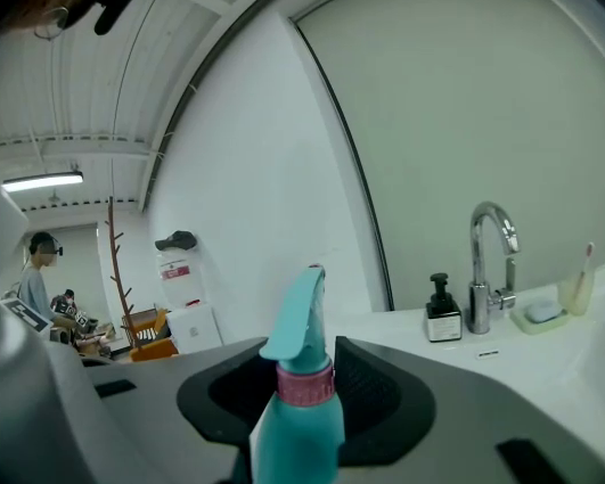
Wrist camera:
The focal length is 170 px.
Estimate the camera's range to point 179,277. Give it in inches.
It's 37.7 inches away.
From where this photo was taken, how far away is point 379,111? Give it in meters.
Approximately 0.507 meters.
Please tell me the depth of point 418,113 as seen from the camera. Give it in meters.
0.431 meters or so.
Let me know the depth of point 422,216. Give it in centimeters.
About 46.3 centimeters.
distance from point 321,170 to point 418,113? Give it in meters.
Around 0.394 meters, point to point.
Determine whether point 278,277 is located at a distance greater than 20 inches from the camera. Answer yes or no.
Yes.
